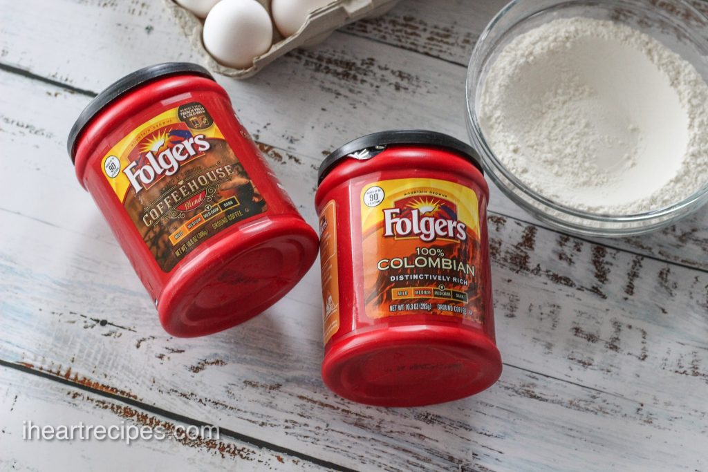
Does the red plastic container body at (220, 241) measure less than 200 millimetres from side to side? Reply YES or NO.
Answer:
YES
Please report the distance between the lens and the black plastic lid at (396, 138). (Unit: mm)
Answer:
577
